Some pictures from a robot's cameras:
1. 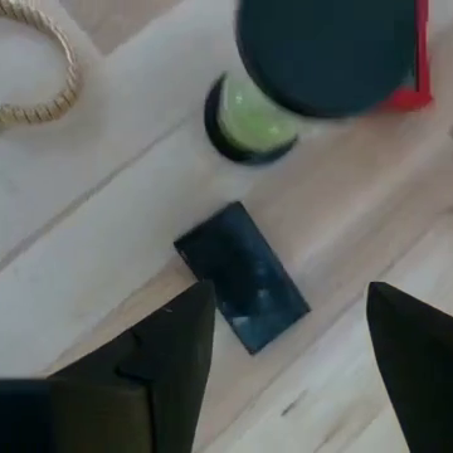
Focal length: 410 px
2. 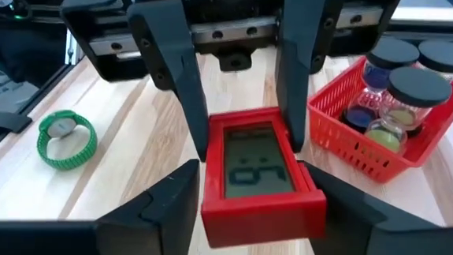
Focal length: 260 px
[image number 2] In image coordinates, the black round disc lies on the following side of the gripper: right.
